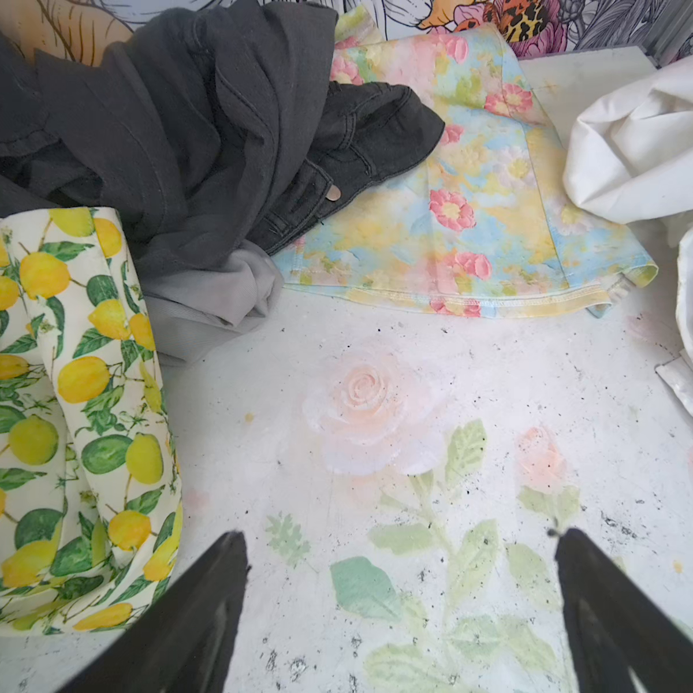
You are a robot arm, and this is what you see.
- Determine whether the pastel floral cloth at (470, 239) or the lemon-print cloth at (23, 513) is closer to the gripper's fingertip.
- the lemon-print cloth
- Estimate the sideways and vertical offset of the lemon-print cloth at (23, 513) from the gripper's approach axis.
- left 18.3 cm and down 6.9 cm
